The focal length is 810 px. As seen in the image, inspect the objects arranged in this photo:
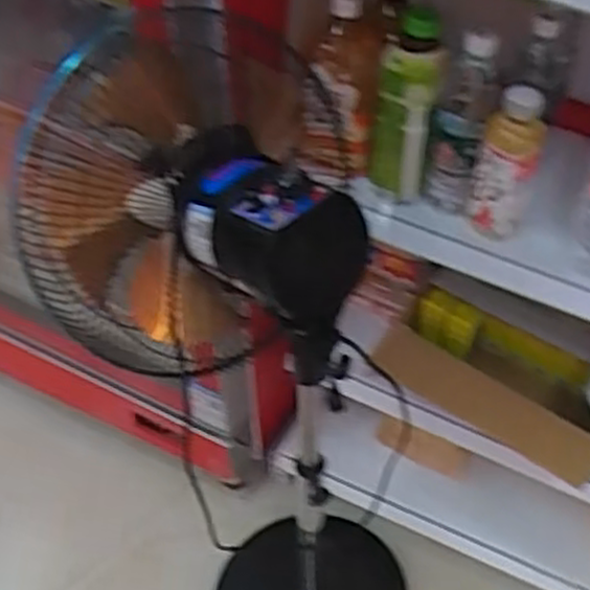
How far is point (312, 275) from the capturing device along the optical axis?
697mm

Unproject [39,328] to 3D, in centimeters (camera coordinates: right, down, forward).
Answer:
(-42.3, 6.2, 143.6)

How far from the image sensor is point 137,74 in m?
0.854

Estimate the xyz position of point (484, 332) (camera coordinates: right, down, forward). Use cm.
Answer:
(27.9, 5.4, 116.3)

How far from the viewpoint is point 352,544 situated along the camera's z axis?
1.319m

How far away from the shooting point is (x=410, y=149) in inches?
37.00

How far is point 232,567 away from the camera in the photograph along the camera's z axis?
1353 mm

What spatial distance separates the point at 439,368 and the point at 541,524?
339 mm

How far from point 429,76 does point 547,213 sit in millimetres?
202

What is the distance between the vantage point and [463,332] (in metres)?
1.141

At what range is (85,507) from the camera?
4.954 feet

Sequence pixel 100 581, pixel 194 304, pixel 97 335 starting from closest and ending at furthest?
pixel 97 335, pixel 194 304, pixel 100 581

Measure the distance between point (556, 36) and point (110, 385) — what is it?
88.7cm

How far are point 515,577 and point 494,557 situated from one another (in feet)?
0.160

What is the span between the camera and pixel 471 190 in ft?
3.015

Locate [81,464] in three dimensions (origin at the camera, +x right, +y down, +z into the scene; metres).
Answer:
(-0.389, 0.316, 1.537)

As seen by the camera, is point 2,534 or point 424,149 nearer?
point 424,149

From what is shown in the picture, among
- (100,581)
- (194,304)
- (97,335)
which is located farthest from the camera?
(100,581)

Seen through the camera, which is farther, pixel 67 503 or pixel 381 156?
pixel 67 503

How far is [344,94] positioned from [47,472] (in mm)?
970

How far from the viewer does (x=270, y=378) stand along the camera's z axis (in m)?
1.312

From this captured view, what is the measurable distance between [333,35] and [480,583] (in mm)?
856
